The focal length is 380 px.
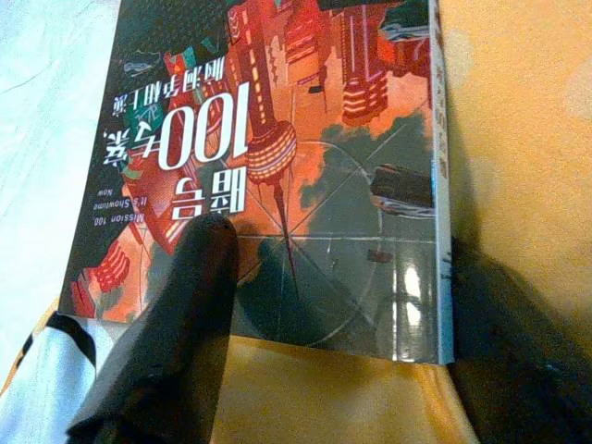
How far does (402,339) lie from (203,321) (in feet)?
0.134

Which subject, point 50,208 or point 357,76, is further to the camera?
point 50,208

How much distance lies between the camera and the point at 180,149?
0.426ft

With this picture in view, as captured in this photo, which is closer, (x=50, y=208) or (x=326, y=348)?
(x=326, y=348)

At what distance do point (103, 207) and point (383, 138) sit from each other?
112 millimetres

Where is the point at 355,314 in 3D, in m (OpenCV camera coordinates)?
(0.014, 0.021, 0.084)

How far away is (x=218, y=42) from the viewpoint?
13.0 centimetres

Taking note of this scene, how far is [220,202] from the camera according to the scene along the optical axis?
115 mm

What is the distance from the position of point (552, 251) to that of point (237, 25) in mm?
114

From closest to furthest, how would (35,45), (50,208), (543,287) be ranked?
(543,287)
(50,208)
(35,45)

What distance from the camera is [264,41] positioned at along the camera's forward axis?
11.7 centimetres

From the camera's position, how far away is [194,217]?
109 millimetres

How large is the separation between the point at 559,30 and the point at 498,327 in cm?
6.8

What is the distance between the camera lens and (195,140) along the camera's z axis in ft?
0.416

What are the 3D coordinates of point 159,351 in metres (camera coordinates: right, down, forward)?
(-0.022, 0.021, 0.061)

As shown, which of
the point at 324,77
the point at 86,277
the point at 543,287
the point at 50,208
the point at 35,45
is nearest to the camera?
the point at 543,287

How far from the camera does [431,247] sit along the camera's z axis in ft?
0.258

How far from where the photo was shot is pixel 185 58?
13.8cm

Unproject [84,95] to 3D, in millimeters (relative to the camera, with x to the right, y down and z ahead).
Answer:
(-137, -83, 243)

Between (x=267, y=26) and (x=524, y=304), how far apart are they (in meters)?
0.105

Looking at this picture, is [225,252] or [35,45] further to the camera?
[35,45]

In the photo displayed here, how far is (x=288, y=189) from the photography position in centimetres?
10.2

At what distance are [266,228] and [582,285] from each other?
7.2 cm
